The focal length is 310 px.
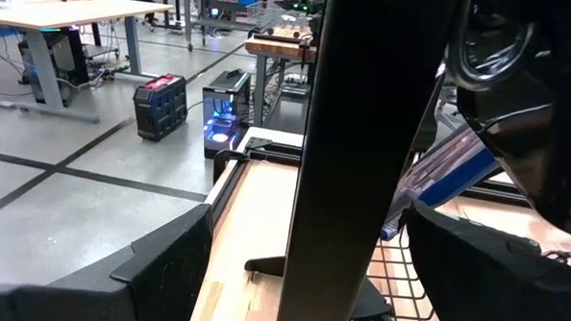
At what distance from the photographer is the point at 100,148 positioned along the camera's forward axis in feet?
7.29

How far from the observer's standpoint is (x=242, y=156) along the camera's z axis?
73.9cm

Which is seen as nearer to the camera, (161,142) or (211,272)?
(211,272)

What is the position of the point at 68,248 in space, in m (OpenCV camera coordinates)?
(-1.018, 0.413, 1.432)

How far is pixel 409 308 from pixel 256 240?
0.854 feet

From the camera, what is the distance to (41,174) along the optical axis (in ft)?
6.20

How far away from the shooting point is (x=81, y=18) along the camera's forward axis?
223.5 centimetres

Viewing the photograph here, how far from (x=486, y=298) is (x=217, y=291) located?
1.411ft

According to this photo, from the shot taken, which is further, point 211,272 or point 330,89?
point 211,272

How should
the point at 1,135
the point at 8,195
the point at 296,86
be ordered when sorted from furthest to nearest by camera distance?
the point at 296,86
the point at 1,135
the point at 8,195

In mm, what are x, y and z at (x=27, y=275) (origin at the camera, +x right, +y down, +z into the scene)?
(-1097, 488, 1292)

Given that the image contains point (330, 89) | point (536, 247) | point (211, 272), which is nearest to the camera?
point (330, 89)

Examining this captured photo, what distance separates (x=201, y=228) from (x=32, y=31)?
292.9 centimetres

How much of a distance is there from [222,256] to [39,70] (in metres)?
2.74

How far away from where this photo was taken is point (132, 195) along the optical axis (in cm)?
180.5

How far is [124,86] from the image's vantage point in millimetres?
3300

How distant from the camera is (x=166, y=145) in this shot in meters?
2.34

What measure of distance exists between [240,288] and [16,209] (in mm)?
1794

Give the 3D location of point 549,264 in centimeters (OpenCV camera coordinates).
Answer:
(5.5, 2.2, 6.4)

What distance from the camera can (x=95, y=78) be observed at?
3.31 m

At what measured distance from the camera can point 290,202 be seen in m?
0.64

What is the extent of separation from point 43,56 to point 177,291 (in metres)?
3.00

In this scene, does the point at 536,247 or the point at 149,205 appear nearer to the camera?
the point at 536,247
